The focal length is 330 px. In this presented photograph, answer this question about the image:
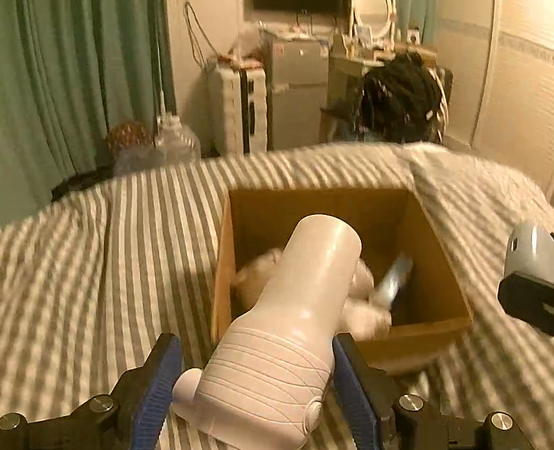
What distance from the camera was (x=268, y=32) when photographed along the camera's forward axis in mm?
1849

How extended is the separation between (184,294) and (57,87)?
206.8 centimetres

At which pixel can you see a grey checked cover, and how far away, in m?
[54, 307], 0.258 m

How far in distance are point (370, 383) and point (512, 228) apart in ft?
1.457

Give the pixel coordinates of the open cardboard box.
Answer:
[443, 275]

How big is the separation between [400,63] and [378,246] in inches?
53.32

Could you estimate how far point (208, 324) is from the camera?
0.338m

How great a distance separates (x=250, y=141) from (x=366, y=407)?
200.1cm

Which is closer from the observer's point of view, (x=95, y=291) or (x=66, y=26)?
(x=95, y=291)

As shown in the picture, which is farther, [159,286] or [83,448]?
[159,286]

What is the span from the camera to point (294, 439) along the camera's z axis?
86 millimetres

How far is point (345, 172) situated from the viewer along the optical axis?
54.3 cm

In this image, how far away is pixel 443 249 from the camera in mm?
300

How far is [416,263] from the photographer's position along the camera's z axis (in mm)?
352

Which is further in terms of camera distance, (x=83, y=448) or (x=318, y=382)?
(x=318, y=382)

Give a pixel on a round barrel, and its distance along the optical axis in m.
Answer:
[294,323], 0.107 m

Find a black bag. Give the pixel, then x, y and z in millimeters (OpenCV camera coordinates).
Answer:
(400, 99), at (565, -576, 1351)

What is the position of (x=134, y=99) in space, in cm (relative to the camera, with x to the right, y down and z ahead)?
(-97.3, -89.6, 202.8)

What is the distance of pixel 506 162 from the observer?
7.049 ft

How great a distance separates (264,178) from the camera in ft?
1.802

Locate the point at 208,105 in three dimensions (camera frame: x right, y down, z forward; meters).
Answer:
(-0.463, -0.837, 2.152)
